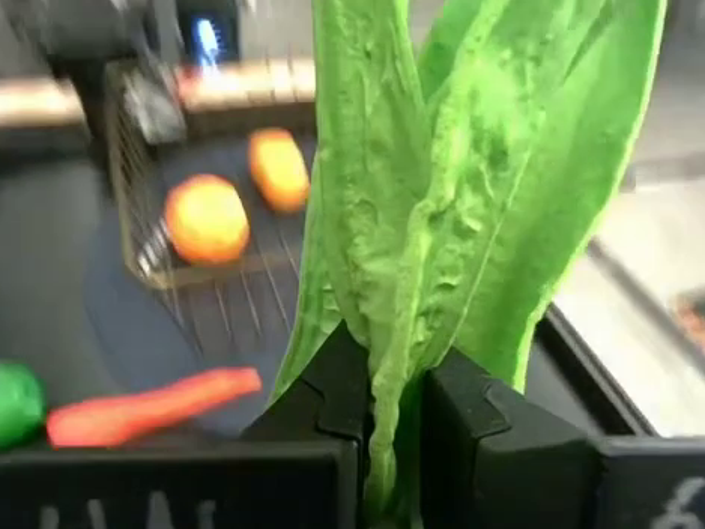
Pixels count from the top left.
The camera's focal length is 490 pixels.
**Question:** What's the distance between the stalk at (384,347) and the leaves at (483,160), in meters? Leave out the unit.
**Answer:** 0.037

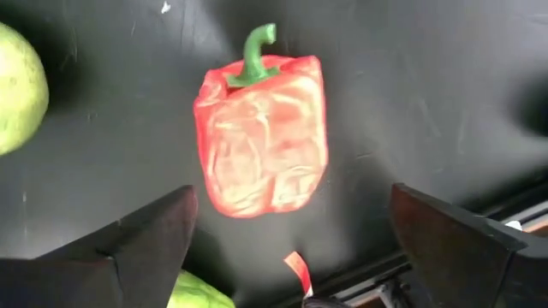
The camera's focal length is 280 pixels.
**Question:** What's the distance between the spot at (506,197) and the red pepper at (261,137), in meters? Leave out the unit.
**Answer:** 0.208

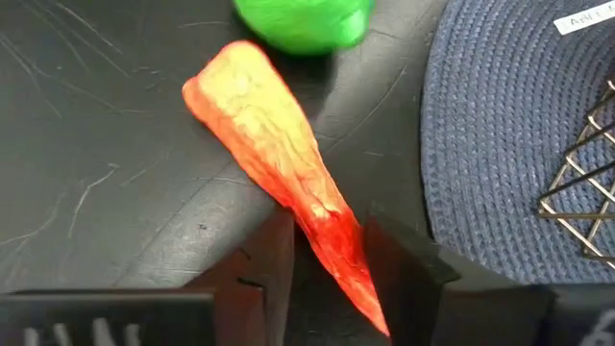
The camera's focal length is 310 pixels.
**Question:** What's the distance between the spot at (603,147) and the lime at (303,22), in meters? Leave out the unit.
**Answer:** 0.142

